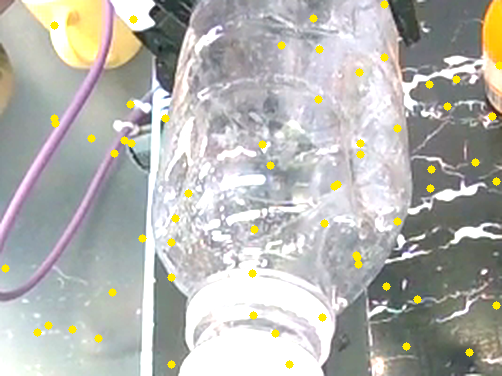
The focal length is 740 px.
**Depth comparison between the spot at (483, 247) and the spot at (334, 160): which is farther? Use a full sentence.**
Comparing the spot at (483, 247) with the spot at (334, 160), the object at greater depth is the spot at (483, 247).

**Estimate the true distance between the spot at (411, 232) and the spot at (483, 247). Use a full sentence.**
The segment joining the spot at (411, 232) and the spot at (483, 247) has a length of 5.2 cm.

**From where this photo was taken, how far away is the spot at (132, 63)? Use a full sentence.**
In camera coordinates, the spot at (132, 63) has a depth of 68.6 cm.

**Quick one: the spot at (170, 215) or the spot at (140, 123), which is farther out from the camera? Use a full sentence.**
In terms of distance to the camera, between the spot at (140, 123) and the spot at (170, 215) the larger belongs to the spot at (140, 123).

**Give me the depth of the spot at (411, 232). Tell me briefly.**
The spot at (411, 232) sits 52.8 cm from the camera.

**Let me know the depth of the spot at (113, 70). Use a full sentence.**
The distance from the camera to the spot at (113, 70) is 68.9 cm.

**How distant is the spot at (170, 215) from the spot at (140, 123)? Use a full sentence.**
A straight line from the spot at (140, 123) to the spot at (170, 215) would be 49.3 cm long.

